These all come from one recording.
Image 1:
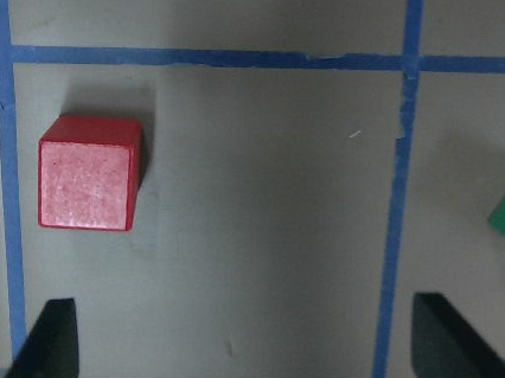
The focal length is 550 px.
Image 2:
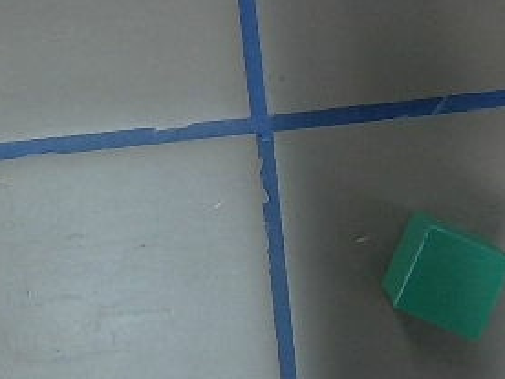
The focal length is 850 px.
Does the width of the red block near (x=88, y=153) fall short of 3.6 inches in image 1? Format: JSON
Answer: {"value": true}
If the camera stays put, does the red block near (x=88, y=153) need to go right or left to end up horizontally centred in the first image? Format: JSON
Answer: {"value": "right"}
